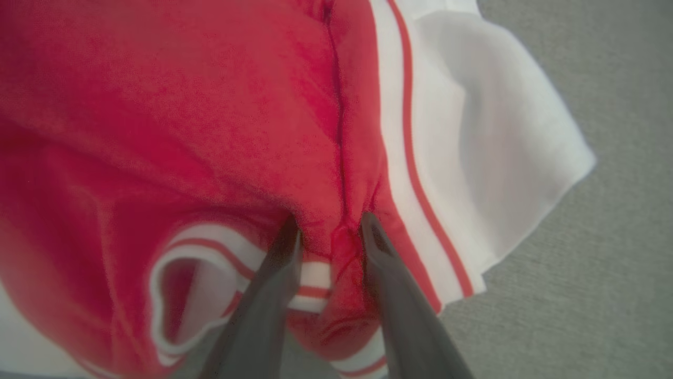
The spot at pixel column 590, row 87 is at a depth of 14 centimetres.
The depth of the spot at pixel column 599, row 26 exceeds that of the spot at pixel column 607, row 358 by 4 centimetres.
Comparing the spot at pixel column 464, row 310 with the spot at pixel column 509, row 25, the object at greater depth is the spot at pixel column 509, row 25.
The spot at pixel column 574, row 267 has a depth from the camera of 12 centimetres.
